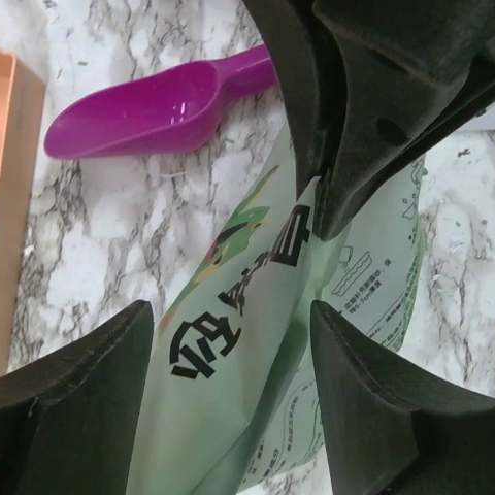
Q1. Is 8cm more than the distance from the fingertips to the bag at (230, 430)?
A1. Yes

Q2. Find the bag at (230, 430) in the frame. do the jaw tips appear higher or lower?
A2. Higher

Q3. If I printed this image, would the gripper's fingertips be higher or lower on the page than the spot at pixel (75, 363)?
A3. Higher

